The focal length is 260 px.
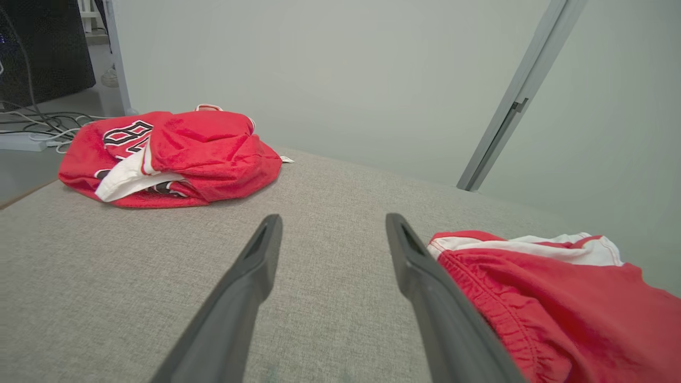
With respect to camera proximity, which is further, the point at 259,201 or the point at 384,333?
the point at 259,201

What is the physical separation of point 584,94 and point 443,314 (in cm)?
79.1

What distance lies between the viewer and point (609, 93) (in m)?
0.563

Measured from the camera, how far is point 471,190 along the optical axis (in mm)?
750

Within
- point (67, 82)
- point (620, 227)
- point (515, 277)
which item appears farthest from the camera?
point (67, 82)

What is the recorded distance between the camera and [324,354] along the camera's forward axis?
0.566 ft

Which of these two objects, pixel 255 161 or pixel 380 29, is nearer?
pixel 255 161

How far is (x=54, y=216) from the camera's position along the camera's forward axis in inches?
8.91

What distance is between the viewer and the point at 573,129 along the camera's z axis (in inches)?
24.31

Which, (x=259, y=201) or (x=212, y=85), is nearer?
(x=259, y=201)

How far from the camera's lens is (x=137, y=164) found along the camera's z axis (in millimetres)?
248

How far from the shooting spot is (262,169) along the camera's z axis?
29.2cm

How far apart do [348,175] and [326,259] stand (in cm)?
18.2

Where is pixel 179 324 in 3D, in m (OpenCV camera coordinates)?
(-0.107, 0.080, 0.170)

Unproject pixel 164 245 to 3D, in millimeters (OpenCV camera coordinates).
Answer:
(-149, 35, 218)

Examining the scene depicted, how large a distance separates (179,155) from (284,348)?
0.657 feet

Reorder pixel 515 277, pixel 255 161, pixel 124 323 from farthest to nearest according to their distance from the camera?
1. pixel 255 161
2. pixel 515 277
3. pixel 124 323

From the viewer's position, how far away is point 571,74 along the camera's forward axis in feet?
1.829

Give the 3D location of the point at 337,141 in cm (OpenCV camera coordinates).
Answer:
(-0.9, -17.0, 71.0)

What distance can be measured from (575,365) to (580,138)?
27.72 inches

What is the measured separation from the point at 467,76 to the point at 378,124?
227 millimetres

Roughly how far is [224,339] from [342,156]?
2.267 feet

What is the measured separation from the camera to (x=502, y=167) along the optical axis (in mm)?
699
